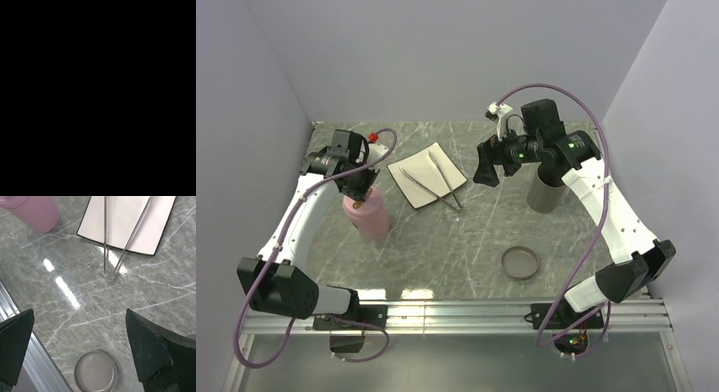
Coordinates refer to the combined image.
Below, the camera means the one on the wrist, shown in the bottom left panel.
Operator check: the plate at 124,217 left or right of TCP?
right
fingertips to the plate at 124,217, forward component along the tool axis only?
34.5 cm
